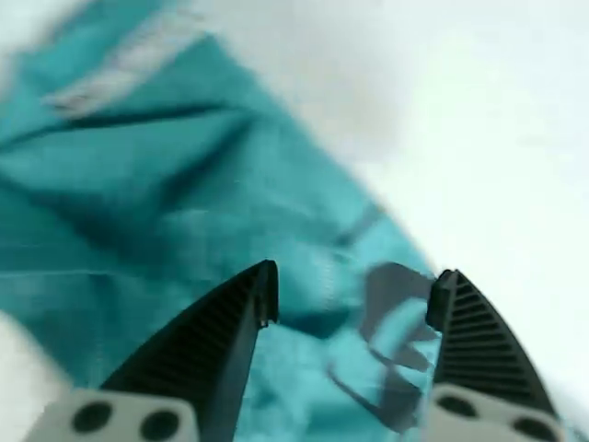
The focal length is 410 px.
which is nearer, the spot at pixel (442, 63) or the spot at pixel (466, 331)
spot at pixel (466, 331)
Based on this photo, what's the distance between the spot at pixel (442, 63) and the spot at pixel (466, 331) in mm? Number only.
116
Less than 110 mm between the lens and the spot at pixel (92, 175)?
No
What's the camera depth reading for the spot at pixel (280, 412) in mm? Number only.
180
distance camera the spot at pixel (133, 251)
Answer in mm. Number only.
164
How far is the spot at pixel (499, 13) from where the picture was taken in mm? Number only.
170
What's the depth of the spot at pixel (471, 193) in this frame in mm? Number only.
178
